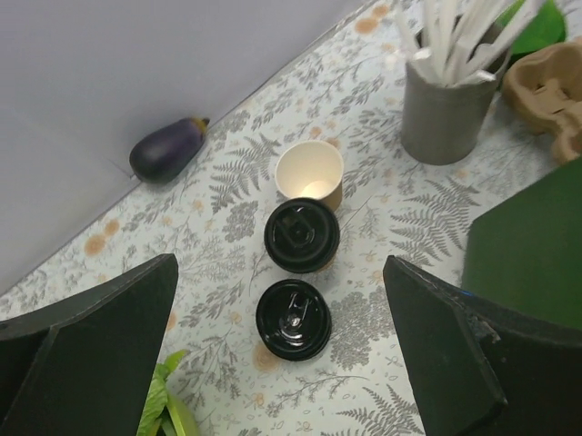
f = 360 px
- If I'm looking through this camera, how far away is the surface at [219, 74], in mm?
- Around 593 millimetres
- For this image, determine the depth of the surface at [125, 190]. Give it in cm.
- Around 63.0 centimetres
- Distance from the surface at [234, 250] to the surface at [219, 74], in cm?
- Around 29.6 centimetres
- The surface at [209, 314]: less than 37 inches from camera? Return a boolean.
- True
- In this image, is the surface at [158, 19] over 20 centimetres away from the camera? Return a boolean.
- True
